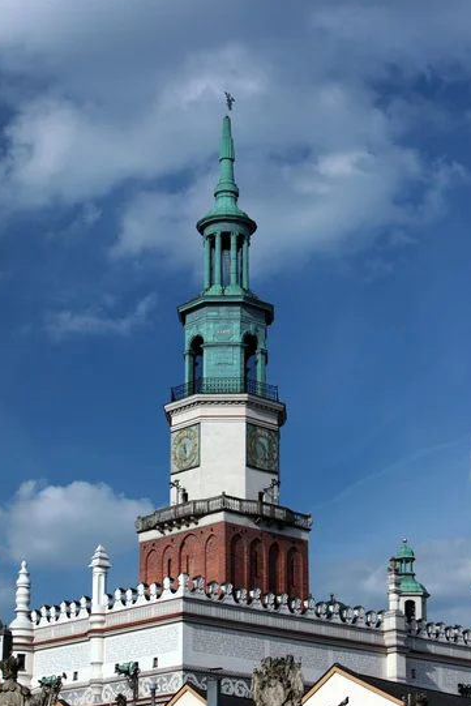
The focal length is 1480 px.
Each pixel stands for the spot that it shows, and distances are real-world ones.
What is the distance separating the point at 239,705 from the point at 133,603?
839 inches

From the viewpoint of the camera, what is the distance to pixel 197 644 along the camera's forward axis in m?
69.3

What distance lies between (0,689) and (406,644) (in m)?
40.1

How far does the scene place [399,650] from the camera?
78.3m

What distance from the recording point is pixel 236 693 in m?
69.9

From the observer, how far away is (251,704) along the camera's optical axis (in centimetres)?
5227

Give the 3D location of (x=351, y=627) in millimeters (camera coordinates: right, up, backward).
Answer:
(6056, -14294, -77036)

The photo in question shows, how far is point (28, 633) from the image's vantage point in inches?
3039

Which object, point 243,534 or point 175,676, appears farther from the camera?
point 243,534

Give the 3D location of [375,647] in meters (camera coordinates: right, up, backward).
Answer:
(7.33, -15.50, -77.60)

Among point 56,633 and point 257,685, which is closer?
point 257,685

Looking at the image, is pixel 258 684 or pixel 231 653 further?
pixel 231 653

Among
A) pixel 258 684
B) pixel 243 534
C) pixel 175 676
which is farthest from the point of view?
pixel 243 534

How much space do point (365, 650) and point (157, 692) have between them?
1353 centimetres

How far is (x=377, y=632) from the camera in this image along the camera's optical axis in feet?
257

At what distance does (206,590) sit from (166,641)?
3.85 m

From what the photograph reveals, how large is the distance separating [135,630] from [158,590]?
222cm

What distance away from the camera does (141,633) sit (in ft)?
232

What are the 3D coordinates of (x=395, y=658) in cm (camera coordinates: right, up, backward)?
(847, -1611, -7792)

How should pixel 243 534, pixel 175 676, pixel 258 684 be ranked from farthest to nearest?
pixel 243 534, pixel 175 676, pixel 258 684

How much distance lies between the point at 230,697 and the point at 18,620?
26121mm

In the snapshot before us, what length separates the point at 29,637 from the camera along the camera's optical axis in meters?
77.1

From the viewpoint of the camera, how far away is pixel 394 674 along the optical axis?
77474 mm
